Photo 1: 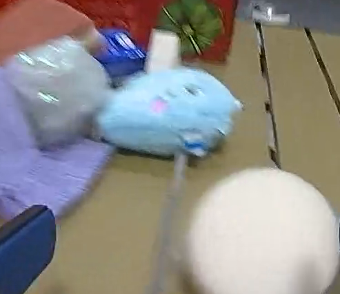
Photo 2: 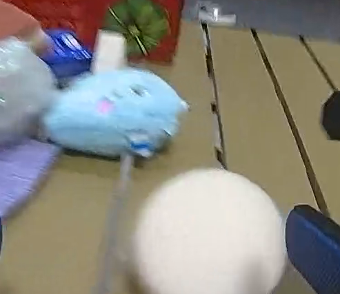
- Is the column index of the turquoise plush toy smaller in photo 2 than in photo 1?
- yes
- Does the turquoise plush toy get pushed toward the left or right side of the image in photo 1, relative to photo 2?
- right
